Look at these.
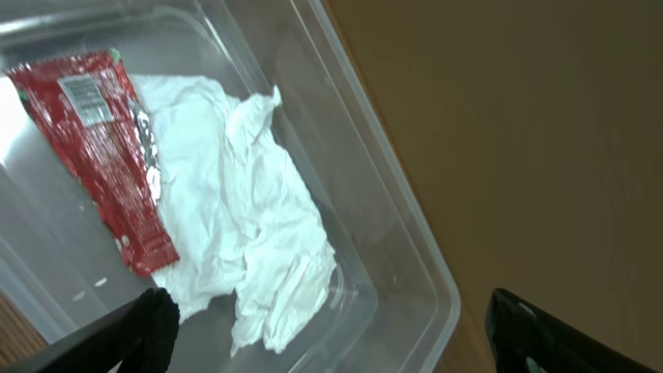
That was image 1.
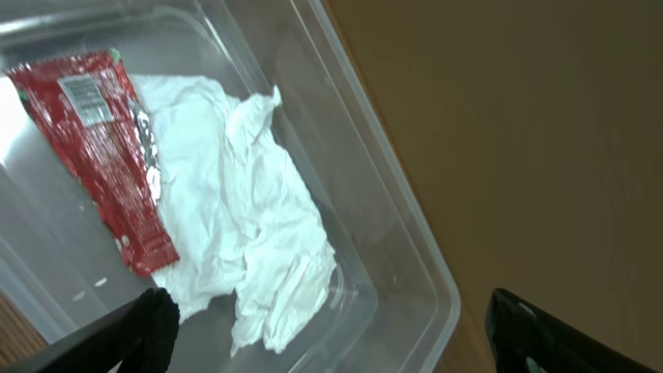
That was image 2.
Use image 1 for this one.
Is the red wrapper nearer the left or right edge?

Left.

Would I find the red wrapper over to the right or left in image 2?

Left.

